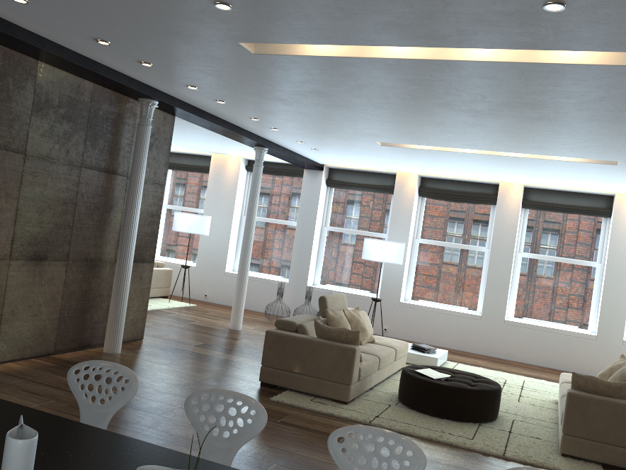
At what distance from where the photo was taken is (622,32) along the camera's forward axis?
3511 mm

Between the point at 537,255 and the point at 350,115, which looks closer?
the point at 350,115

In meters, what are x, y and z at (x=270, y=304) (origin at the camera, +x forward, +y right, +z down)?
(12.28, -0.84, 1.35)

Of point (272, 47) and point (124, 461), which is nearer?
point (124, 461)

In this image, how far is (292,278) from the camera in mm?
12137

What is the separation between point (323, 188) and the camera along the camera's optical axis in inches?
478

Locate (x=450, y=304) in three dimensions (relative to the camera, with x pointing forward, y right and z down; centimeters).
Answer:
(1137, 249, 126)

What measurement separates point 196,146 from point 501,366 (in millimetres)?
6691

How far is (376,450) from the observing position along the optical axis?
8.70 ft

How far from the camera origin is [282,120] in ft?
25.6

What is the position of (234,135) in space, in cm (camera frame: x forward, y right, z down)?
(901, -112, -142)

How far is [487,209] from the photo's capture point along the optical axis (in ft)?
36.9

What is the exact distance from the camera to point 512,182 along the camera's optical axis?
35.3ft

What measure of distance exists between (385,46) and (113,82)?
10.4 feet

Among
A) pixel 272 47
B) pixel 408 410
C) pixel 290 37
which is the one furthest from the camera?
pixel 408 410

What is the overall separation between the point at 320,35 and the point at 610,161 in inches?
193

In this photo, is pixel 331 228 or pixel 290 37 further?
pixel 331 228

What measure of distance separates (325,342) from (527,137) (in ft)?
10.1

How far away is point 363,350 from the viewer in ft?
24.0

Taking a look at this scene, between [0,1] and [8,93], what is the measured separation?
1.28 meters

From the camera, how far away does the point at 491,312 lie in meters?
10.8

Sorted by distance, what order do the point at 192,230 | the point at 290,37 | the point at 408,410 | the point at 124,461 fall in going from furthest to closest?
the point at 192,230, the point at 408,410, the point at 290,37, the point at 124,461

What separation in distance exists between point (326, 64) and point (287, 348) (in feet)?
9.61
